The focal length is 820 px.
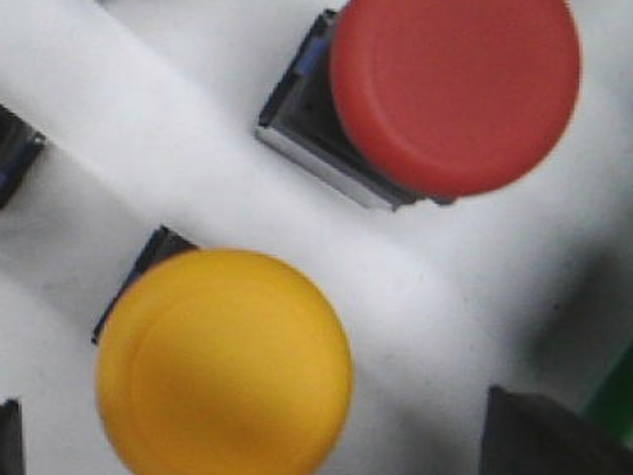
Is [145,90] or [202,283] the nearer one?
[202,283]

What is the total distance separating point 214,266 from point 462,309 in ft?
0.33

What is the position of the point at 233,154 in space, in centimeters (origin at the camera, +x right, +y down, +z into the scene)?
(-2.0, -2.0, 19.3)

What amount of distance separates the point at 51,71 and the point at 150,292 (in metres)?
0.09

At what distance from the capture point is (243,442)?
0.390ft

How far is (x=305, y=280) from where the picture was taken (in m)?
0.12

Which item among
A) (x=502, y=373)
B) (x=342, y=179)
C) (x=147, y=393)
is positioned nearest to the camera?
(x=147, y=393)

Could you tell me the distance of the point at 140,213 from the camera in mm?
190

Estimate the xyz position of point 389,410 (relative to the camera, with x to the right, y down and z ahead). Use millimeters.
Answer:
(18, 42, 202)

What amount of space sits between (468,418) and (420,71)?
0.11 m

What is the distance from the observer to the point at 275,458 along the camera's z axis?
0.12 m

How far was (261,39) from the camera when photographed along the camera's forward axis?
0.636ft

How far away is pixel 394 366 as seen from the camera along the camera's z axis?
20.3cm

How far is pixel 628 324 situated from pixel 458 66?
11.6cm

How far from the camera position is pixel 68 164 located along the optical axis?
186mm

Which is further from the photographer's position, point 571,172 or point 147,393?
point 571,172

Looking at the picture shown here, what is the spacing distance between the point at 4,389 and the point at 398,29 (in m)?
0.12

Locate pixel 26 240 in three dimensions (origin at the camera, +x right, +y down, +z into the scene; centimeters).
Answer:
(-6.6, 0.1, 18.4)

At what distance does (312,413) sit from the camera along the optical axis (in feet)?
0.40

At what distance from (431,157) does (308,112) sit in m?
0.04

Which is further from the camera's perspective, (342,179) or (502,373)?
(502,373)

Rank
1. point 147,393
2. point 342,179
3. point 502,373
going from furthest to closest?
1. point 502,373
2. point 342,179
3. point 147,393

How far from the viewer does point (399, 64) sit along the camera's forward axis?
12.3 centimetres
